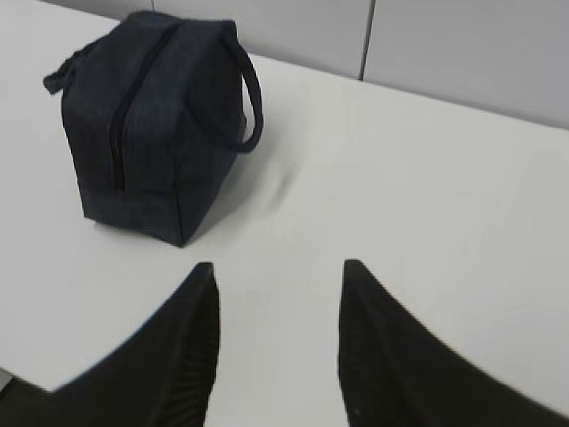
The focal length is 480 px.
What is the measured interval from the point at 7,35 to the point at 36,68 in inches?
5.31

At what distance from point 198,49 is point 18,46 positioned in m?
0.506

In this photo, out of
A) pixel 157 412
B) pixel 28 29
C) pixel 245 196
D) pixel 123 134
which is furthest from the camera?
pixel 28 29

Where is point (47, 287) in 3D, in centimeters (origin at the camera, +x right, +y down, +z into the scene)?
(-22.6, 7.0, 46.8)

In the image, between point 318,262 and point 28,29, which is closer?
point 318,262

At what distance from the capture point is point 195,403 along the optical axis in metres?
0.092

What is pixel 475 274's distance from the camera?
1.513 feet

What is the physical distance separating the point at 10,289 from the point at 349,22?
0.474 metres

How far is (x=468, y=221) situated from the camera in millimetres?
503

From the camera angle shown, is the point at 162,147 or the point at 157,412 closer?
the point at 157,412

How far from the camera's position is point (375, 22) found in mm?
573

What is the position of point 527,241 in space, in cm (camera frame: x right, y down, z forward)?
(23.9, 2.7, 48.4)

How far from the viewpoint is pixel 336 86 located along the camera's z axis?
2.183 ft

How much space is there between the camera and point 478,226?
1.635 ft

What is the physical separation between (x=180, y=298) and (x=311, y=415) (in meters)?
0.320

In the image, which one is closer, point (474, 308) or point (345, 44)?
point (474, 308)

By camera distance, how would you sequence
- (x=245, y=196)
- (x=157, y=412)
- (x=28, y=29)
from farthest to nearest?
(x=28, y=29), (x=245, y=196), (x=157, y=412)

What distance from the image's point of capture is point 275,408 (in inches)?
15.24

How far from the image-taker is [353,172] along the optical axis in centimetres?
55.6

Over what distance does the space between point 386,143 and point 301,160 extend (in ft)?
0.350

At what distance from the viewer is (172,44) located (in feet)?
1.355

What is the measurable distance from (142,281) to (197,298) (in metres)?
0.392

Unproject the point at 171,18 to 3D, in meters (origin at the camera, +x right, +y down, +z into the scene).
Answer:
(-0.103, -0.179, 0.438)
